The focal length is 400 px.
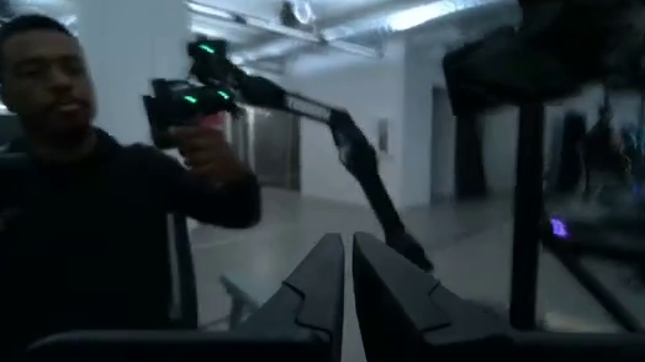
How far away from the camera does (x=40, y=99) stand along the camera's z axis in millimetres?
665

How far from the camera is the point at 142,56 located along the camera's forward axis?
2281 millimetres

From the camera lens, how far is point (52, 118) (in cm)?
67.9

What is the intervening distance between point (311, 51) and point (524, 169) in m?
5.020

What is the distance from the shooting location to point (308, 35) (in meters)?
5.115

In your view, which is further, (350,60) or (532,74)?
(350,60)

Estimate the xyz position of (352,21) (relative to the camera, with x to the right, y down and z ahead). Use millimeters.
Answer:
(357, -1942, 4886)

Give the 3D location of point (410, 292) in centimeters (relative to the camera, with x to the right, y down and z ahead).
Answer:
(1.5, 2.0, 7.1)

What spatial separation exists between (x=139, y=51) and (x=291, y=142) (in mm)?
3351

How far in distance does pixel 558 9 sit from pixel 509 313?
65.1 centimetres

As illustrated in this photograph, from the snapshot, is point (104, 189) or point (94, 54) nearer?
point (104, 189)

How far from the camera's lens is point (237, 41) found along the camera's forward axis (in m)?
5.335

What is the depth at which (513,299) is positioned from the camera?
0.744m

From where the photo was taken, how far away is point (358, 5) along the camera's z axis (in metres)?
4.858

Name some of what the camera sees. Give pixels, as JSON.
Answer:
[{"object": "person", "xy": [73, 205]}]

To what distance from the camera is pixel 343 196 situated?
547.6cm

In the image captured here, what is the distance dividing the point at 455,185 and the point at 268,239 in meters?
2.769

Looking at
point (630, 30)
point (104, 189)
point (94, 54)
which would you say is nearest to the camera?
point (630, 30)
